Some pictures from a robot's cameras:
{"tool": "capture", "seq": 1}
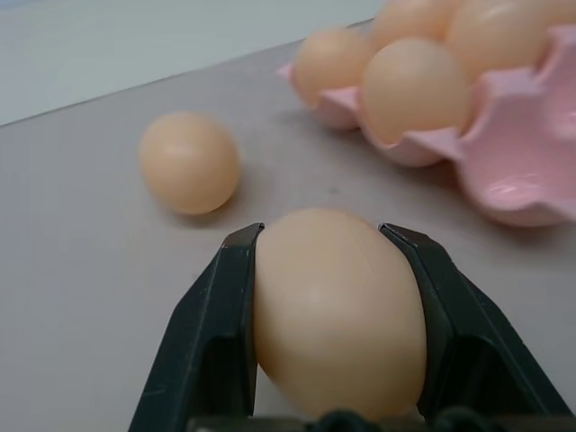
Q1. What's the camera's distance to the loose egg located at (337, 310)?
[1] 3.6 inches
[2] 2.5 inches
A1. 2

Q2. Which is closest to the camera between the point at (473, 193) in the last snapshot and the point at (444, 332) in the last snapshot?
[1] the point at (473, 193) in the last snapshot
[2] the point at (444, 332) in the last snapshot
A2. 2

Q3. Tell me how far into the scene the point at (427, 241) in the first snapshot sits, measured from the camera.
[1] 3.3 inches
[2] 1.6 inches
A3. 1

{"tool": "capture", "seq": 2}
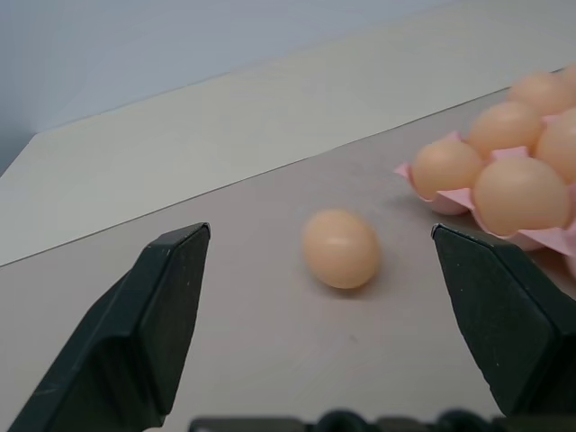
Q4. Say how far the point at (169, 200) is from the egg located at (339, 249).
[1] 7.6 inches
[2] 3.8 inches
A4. 1

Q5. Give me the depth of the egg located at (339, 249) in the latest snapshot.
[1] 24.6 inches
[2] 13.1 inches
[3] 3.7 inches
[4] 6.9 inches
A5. 4

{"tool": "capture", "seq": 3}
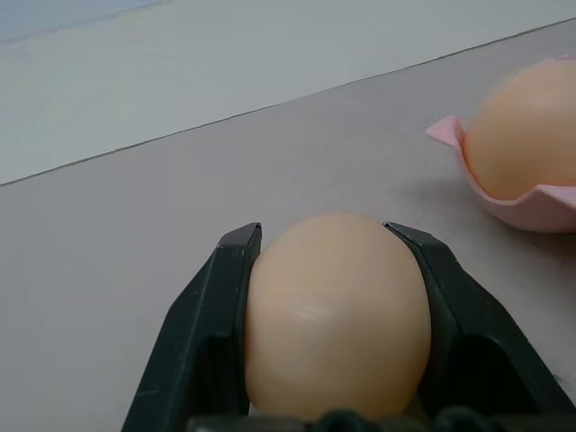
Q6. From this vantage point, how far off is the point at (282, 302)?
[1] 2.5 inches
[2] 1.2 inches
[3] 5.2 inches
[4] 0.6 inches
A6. 1

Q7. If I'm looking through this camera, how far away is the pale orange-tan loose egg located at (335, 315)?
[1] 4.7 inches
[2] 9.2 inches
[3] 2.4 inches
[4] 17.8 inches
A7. 3

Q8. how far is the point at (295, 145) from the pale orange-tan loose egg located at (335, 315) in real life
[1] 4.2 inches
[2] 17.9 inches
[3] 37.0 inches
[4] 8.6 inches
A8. 1

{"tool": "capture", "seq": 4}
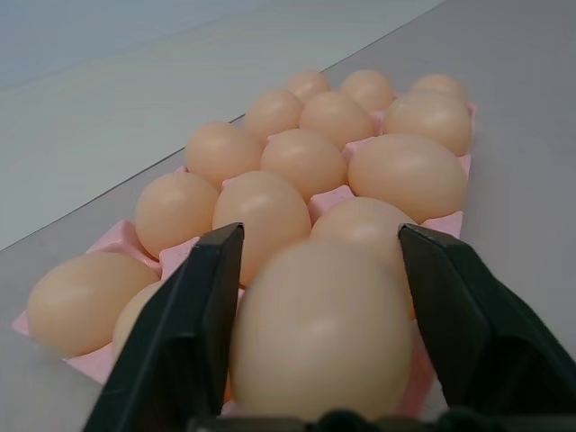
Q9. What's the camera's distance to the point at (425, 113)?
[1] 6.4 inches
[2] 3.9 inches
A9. 1

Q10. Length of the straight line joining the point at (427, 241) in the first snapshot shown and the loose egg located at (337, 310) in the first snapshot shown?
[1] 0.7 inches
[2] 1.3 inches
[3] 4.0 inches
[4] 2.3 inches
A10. 2

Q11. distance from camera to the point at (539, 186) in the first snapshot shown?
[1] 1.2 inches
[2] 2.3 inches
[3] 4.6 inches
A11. 3

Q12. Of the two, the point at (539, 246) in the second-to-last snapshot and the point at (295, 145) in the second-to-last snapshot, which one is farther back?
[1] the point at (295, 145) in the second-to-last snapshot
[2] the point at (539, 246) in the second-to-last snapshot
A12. 1

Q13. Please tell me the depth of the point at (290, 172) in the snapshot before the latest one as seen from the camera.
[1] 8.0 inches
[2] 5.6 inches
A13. 2

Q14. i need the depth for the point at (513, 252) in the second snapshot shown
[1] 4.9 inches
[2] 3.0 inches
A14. 2

